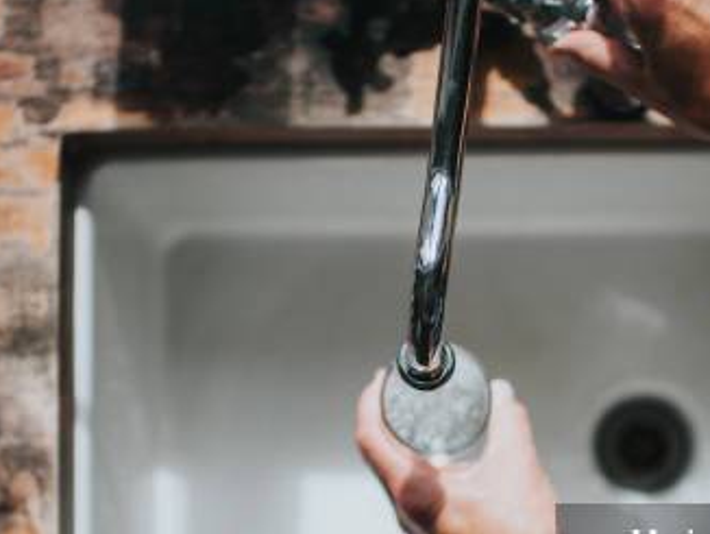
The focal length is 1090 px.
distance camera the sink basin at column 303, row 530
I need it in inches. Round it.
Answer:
The sink basin at column 303, row 530 sits about 36 in away.
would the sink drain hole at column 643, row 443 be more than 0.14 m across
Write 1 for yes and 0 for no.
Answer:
0
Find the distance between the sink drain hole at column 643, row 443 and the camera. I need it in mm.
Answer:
The sink drain hole at column 643, row 443 sits about 915 mm away.
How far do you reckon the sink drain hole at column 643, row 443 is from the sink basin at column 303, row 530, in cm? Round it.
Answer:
Just about 29 cm.
